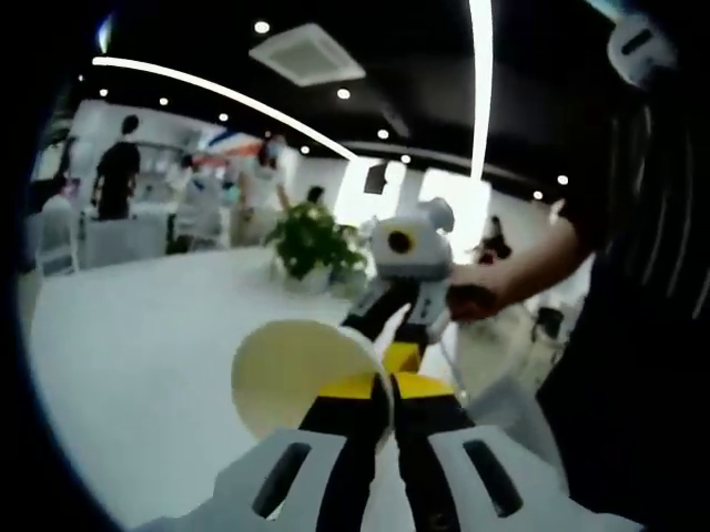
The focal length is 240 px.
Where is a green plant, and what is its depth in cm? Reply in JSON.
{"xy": [308, 238], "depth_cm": 75.6}
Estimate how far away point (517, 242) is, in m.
4.62
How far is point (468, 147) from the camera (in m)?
3.83
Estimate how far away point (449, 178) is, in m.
4.98
